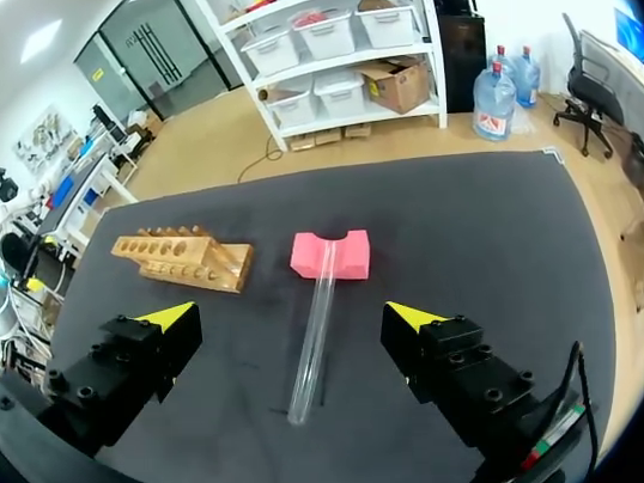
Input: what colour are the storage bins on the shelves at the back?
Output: they're white.
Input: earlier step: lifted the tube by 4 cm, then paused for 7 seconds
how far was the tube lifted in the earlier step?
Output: it was lifted by 4 cm.
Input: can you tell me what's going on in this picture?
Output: two black gripper jaws with yellow tips are over a dark table holding a clear tube propped on a notched block and a wooden rack, with shelves and water jugs in the room behind.
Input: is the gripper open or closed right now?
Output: it's open.
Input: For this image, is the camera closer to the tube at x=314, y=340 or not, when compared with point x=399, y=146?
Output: Yes
